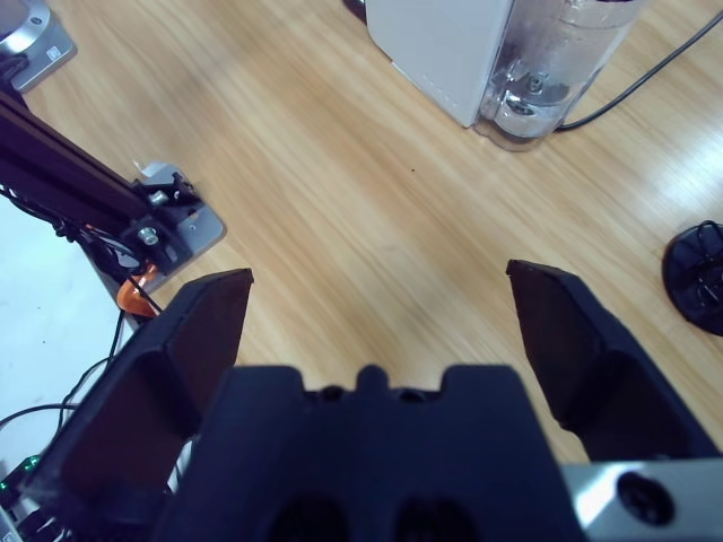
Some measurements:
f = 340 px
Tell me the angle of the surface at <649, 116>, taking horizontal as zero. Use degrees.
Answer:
~0°
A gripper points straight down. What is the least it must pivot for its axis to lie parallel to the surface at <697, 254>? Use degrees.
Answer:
~80°
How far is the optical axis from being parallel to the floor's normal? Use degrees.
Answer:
~17°
